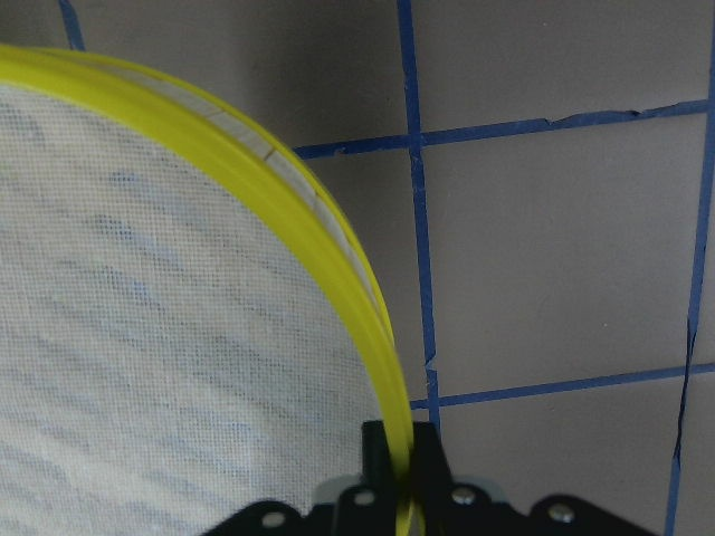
Along the camera's viewing axis, the surface at <208, 124> is 116mm out.
Along the camera's viewing axis, the surface at <2, 501> is 173mm out.
Along the camera's viewing axis, the surface at <634, 371> is 480mm out.
Along the camera's viewing axis, the surface at <359, 188> is 414mm out.
Along the camera's viewing axis, the surface at <465, 511> is 108mm out.
